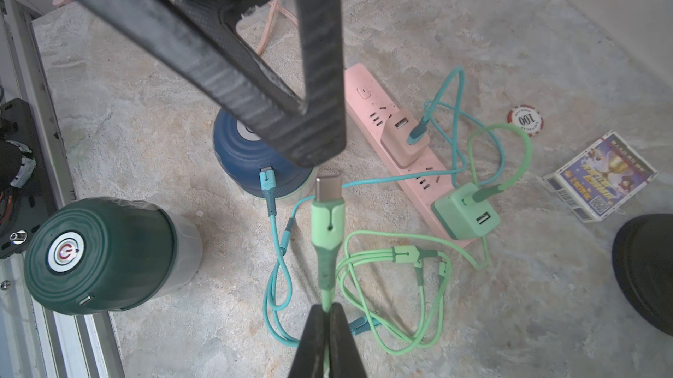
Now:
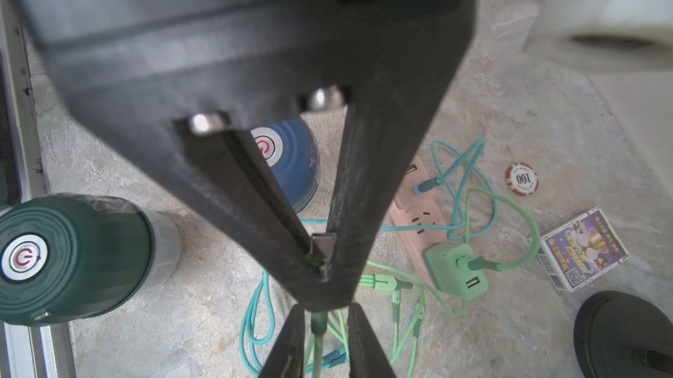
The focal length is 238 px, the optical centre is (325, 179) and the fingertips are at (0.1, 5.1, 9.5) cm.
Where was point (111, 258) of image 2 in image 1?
[137, 246]
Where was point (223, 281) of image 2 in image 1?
[245, 268]
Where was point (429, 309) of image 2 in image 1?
[451, 265]
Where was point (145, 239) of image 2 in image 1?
[167, 230]
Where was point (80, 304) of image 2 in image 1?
[117, 288]
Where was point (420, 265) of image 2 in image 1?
[432, 219]
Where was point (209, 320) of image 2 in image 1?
[237, 307]
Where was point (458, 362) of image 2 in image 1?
[490, 313]
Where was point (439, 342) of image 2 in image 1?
[467, 296]
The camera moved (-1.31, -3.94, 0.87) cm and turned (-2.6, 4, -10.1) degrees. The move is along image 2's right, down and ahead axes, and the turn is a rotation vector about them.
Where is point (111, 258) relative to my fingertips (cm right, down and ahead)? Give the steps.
Match in image 1: (137, 246)
Lens distortion: small
Without the rotation = (137, 246) rotated by (2.6, -4, 10.1) degrees = (102, 201)
Disparity in y = 201 − 258 = -57 px
Pixels from centre = 201 − 179 = 22 px
Depth = (focal length × move down − pixels from centre × move ahead) ÷ disparity = (238 × (-3.94) − 22 × 0.87) ÷ (-57) = (-937.72 − 19.14) ÷ (-57) = -956.86 ÷ (-57) = 16.8 cm
Right of the camera ≈ -15.1 cm
Down from the camera ≈ 5.2 cm
Offset = (right, down, depth) − fingertips = (-15.1, 5.2, 16.8) − (0.1, 5.1, 9.5) = (-15.2, 0.1, 7.3) cm
If I closed now, would that point be between the fingertips? no
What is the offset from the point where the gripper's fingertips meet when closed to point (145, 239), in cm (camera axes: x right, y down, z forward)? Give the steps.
Match in image 1: (167, 230)
Lens distortion: small
Without the rotation = (167, 230) rotated by (2.6, -4, 10.1) degrees = (137, 190)
Disparity in y = 190 − 239 = -49 px
Pixels from centre = 190 − 179 = 11 px
Depth = (focal length × move down − pixels from centre × move ahead) ÷ disparity = (238 × (-3.94) − 11 × 0.87) ÷ (-49) = (-937.72 − 9.57) ÷ (-49) = -947.29 ÷ (-49) = 19.3 cm
Right of the camera ≈ -14.6 cm
Down from the camera ≈ 4.5 cm
Offset = (right, down, depth) − fingertips = (-14.6, 4.5, 19.3) − (0.1, 5.1, 9.5) = (-14.7, -0.6, 9.8) cm
If I closed now, would that point be between the fingertips? no
